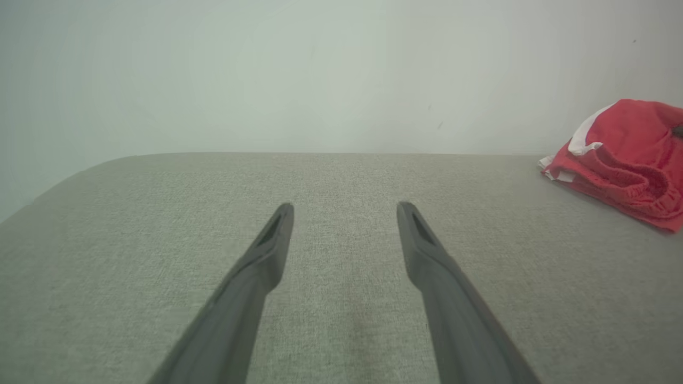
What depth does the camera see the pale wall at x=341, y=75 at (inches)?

19.1

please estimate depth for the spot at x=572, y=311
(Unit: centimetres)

17.1

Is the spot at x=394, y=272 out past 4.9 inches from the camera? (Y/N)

Y

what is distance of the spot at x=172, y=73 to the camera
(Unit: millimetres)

454

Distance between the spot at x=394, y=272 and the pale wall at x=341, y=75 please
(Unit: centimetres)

41.3

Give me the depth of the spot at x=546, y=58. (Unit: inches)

19.6

